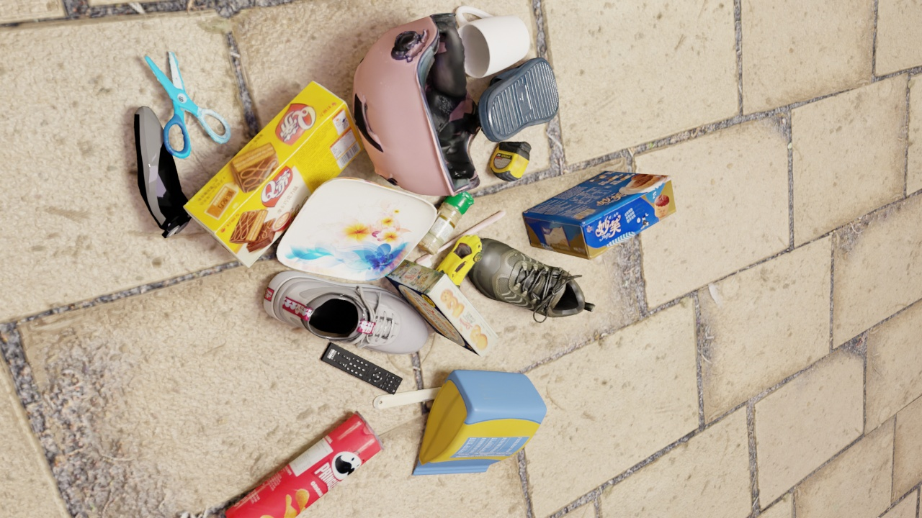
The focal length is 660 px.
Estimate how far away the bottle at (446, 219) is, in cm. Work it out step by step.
Edge pixels: (466, 191), (425, 252)
True span across the line of sight ≈ 11.4 cm
Span in pixels = √((466 - 425)² + (252 - 191)²) = 73 px
Distance from the camera = focal length · true span / span in pixels = 660 · 11.4 / 73 = 103.1 cm
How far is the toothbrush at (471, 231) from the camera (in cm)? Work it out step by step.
Edge pixels: (419, 264), (505, 212)
True span across the line of sight ≈ 16.2 cm
Span in pixels = √((505 - 419)² + (264 - 212)²) = 100 px
Distance from the camera = focal length · true span / span in pixels = 660 · 16.2 / 100 = 106.9 cm
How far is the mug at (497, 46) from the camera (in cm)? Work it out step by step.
Edge pixels: (459, 35), (529, 35)
True span across the line of sight ≈ 10.7 cm
Span in pixels = 529 - 459 = 70 px
Distance from the camera = focal length · true span / span in pixels = 660 · 10.7 / 70 = 100.9 cm
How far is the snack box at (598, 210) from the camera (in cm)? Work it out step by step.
Edge pixels: (530, 246), (669, 177)
True span across the line of sight ≈ 26.2 cm
Span in pixels = √((669 - 530)² + (246 - 177)²) = 155 px
Distance from the camera = focal length · true span / span in pixels = 660 · 26.2 / 155 = 111.6 cm
